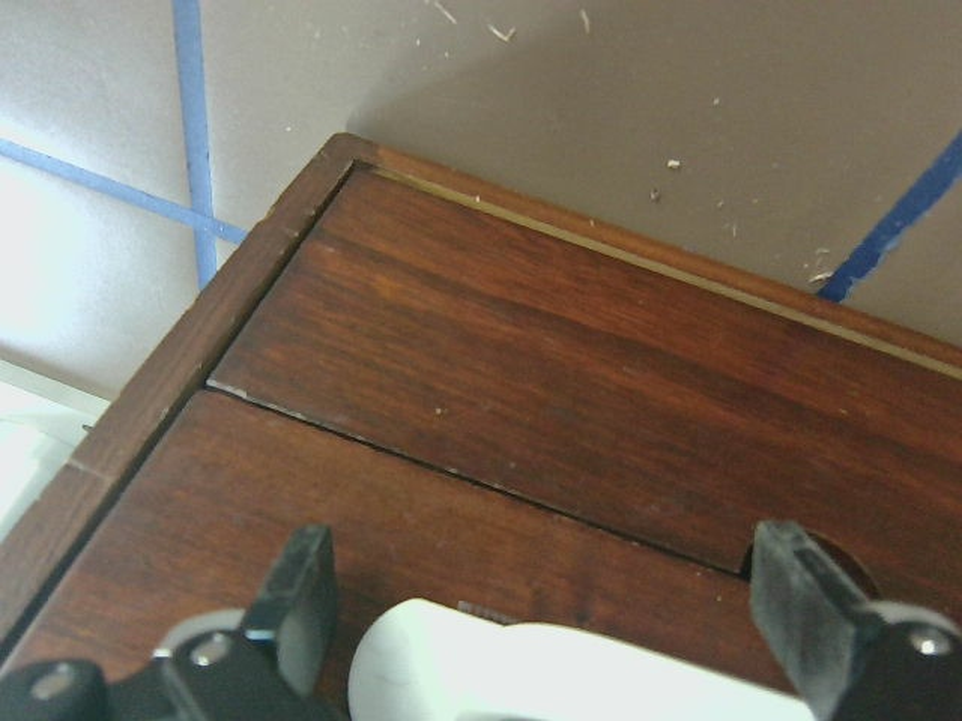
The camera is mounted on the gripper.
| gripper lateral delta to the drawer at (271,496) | Left 6 centimeters |
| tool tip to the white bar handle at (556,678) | 3 centimeters |
